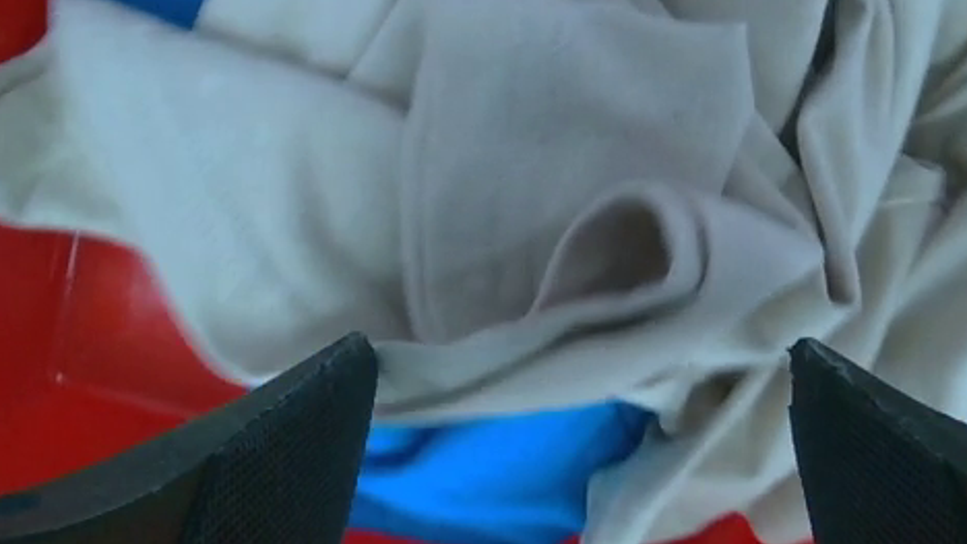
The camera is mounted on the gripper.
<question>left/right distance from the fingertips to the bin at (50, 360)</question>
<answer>0.184 m left</answer>
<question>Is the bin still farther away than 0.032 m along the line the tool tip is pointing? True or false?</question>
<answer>true</answer>
